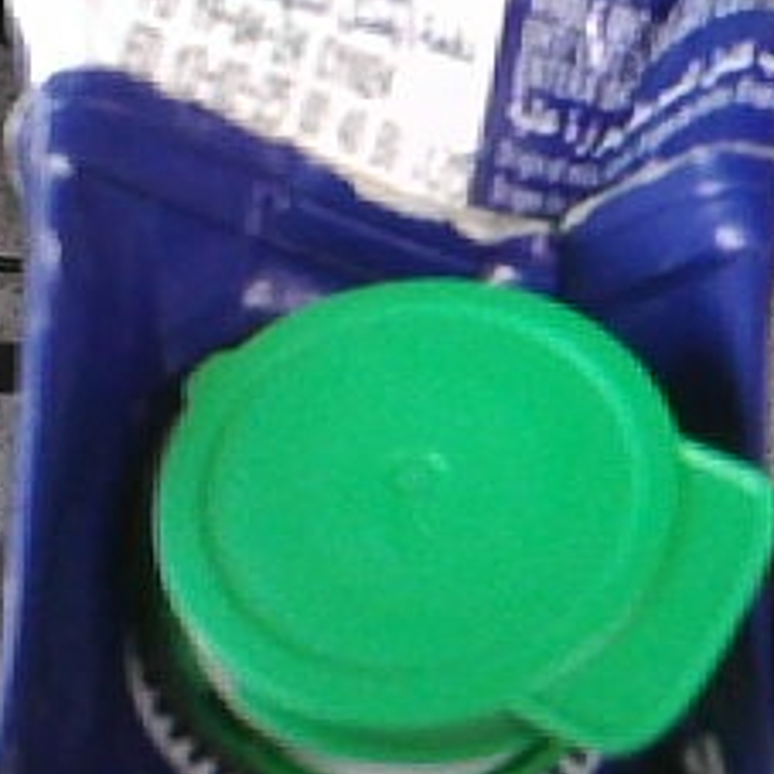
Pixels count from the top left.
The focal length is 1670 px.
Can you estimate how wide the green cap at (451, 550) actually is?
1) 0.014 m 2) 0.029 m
2

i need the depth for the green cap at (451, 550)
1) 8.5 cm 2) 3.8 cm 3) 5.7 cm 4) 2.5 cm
1

